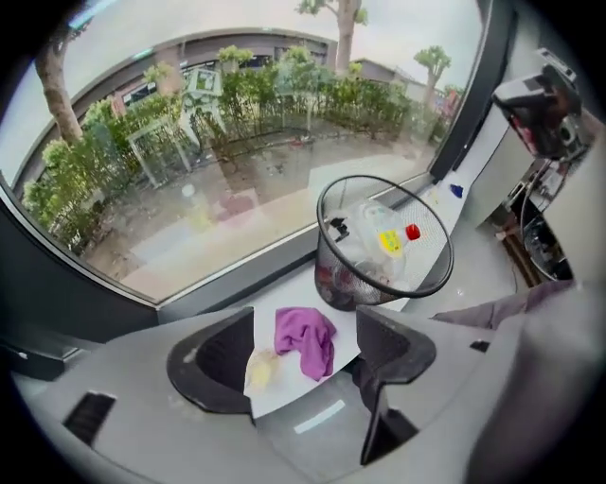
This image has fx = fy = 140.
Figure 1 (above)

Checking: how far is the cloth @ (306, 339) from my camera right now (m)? The camera's distance to the cloth @ (306, 339) comes out to 0.288 meters.
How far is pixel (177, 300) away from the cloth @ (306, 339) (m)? The vector from pixel (177, 300) to the cloth @ (306, 339) has a length of 0.334 meters.
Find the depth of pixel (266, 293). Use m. In camera coordinates, pixel (266, 293) has a depth of 0.356 meters.
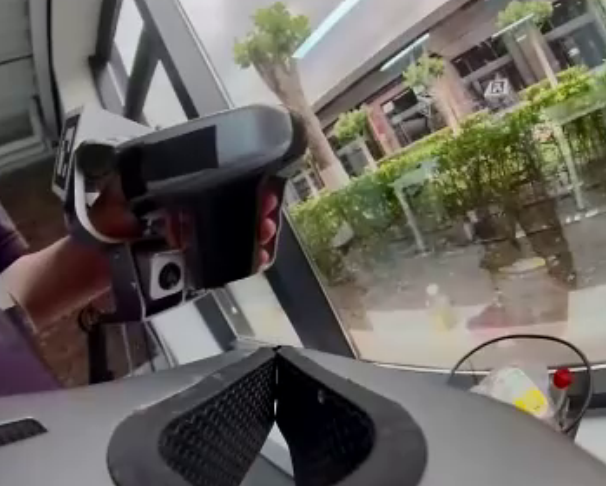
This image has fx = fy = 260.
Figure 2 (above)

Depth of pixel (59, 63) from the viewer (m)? The distance from the camera to pixel (59, 63) is 1.004 meters.
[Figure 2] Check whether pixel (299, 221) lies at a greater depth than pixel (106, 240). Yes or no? Yes
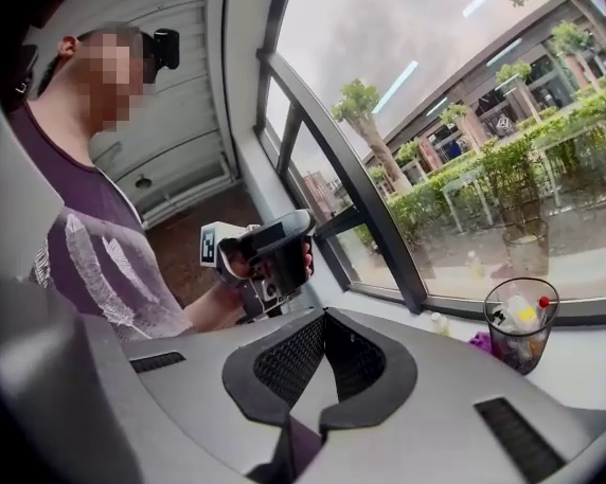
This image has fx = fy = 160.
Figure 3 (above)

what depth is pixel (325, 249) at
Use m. Looking through the camera, pixel (325, 249) is about 1.515 meters away.
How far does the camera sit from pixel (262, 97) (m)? Looking through the camera, pixel (262, 97) is about 1.199 meters away.
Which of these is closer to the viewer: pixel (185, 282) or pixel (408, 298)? Of pixel (185, 282) and pixel (408, 298), the camera is closer to pixel (408, 298).
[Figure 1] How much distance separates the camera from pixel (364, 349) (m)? The camera sees pixel (364, 349) at a depth of 0.073 meters.
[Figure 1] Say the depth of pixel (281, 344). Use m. The camera is separated from pixel (281, 344) by 0.286 meters.
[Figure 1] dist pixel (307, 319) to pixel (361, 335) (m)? A straight line from pixel (307, 319) to pixel (361, 335) would be 0.267 meters long.
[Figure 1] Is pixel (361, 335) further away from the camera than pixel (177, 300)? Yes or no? No
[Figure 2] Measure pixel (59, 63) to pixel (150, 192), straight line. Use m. distance from pixel (59, 63) to pixel (150, 192) is roughly 1.992 meters
